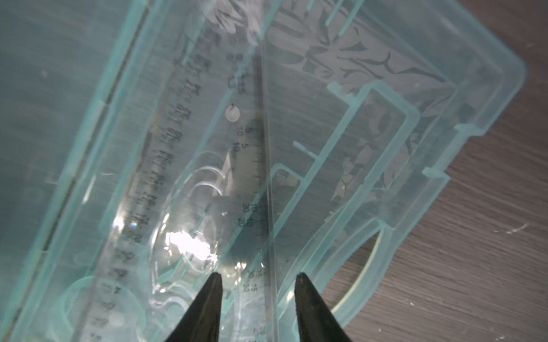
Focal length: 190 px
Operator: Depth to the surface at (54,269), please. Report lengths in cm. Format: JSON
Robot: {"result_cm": 11}
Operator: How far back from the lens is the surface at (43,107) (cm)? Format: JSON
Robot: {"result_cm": 9}
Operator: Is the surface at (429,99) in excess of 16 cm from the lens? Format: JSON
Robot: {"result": false}
